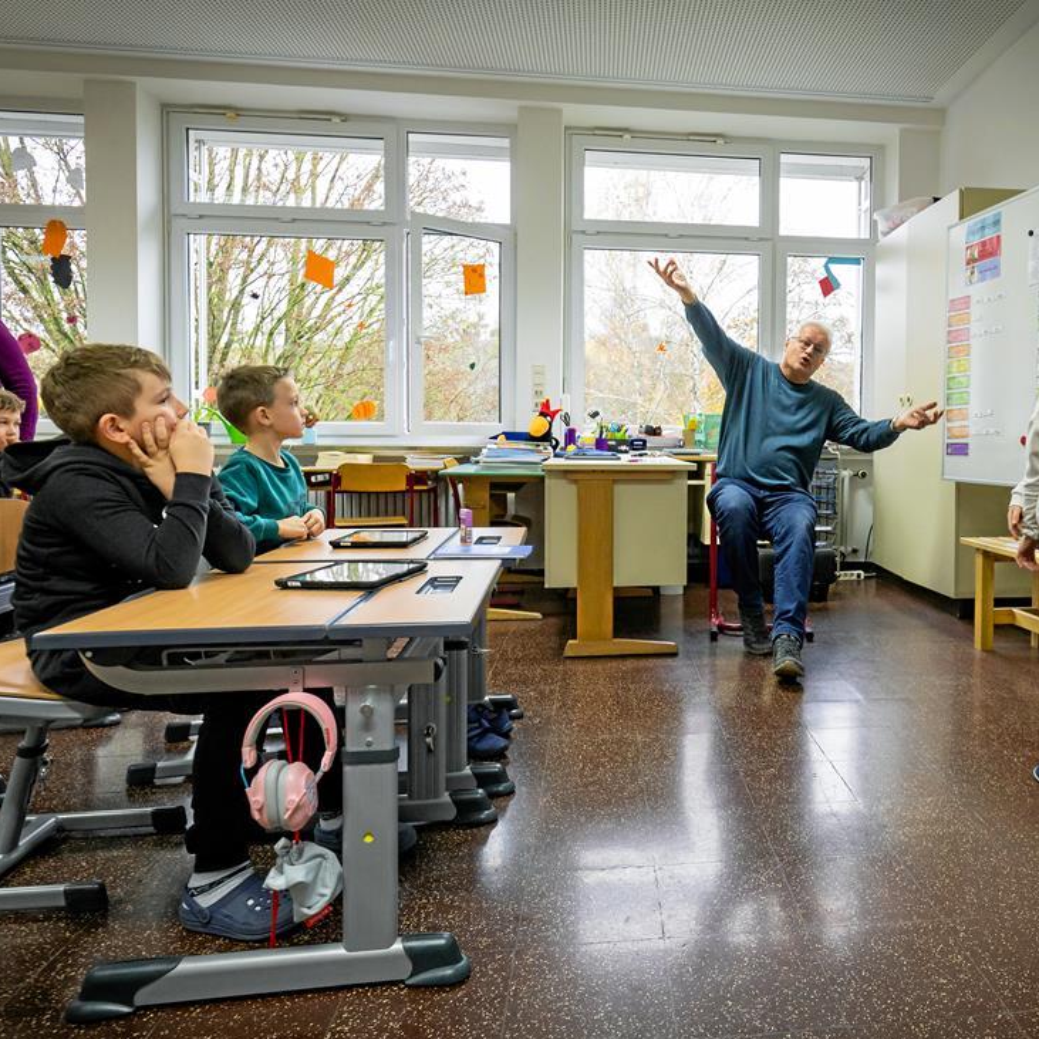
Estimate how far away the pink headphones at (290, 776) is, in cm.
123.0
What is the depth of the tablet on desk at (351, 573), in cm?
147.9
